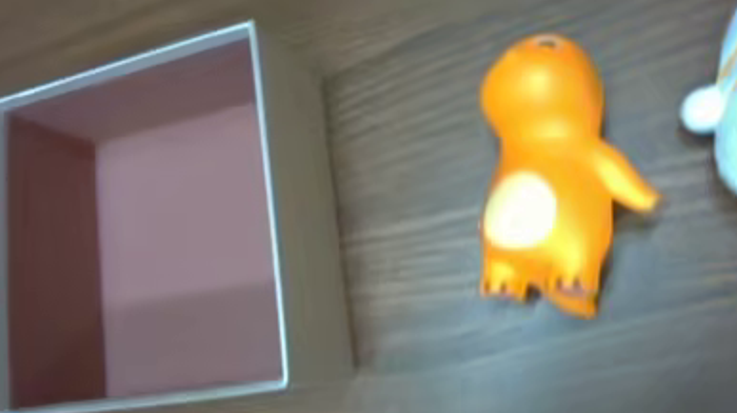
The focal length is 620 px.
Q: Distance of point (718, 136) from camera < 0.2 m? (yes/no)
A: no
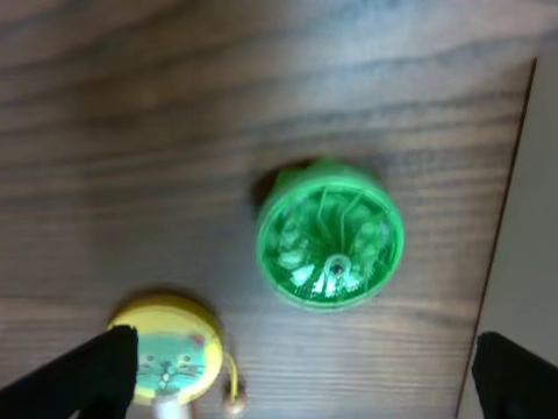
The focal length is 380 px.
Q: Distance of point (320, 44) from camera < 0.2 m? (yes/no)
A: yes
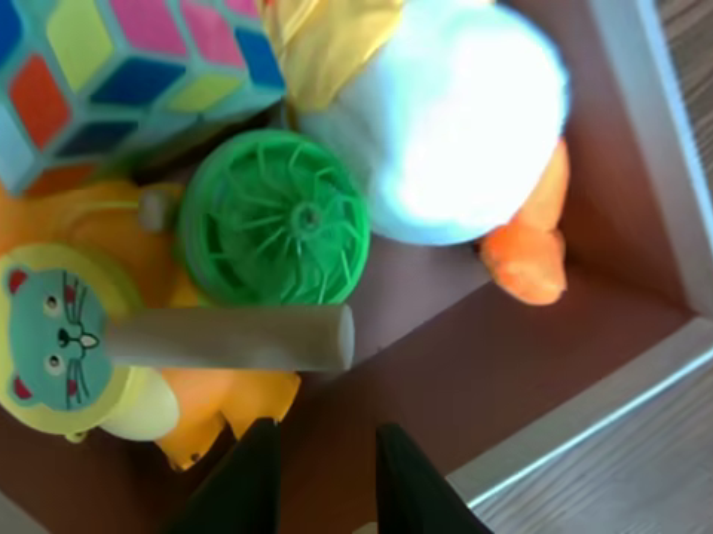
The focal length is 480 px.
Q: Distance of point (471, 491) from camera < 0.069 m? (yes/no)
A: no
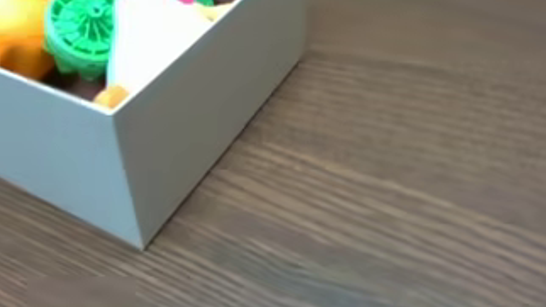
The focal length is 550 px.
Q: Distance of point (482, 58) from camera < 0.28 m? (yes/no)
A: no
